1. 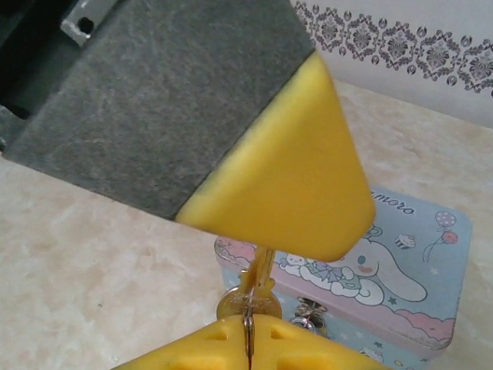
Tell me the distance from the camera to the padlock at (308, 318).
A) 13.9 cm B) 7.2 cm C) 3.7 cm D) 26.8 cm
D
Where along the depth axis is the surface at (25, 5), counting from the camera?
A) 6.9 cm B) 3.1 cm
A
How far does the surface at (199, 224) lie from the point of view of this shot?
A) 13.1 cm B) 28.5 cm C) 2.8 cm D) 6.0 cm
D
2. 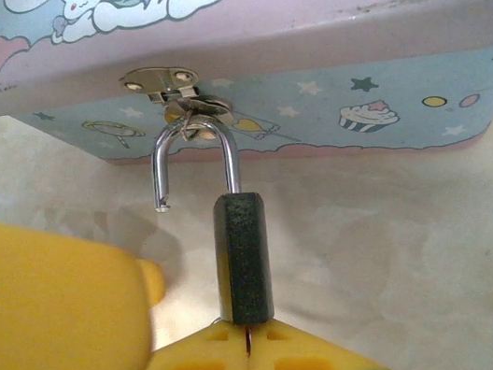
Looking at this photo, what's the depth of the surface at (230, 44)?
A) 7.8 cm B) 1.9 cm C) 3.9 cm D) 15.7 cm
A
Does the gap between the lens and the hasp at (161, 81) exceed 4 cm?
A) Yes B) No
A
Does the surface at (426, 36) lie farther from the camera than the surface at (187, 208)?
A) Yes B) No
B
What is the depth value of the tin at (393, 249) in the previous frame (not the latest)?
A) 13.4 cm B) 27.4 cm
B
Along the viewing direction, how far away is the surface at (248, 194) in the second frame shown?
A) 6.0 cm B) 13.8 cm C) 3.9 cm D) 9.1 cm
D
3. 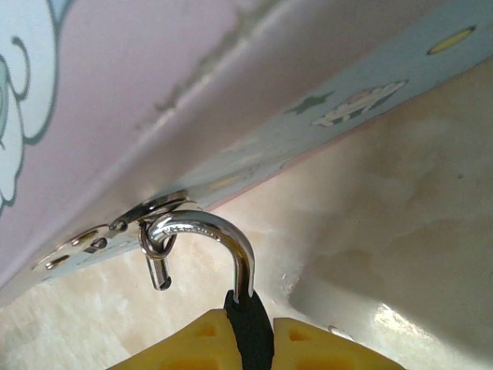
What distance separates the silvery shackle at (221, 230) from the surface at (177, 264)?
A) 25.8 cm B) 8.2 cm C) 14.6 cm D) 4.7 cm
B
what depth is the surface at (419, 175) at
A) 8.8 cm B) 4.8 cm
A
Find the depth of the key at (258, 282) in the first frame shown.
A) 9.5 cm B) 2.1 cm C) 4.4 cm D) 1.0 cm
A
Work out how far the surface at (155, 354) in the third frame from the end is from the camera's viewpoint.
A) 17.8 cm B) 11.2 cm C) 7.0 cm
C
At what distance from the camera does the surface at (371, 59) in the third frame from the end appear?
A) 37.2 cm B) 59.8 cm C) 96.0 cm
B
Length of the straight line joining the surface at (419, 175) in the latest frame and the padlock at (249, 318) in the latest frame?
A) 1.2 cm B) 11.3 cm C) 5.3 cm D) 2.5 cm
C
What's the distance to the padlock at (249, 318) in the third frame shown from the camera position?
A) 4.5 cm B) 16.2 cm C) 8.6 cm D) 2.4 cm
C
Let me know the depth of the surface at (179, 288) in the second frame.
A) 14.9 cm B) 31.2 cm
A
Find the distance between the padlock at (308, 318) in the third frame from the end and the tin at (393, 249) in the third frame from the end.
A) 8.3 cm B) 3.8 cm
A
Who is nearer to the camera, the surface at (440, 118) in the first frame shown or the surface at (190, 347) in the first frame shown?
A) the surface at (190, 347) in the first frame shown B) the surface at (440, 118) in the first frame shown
A
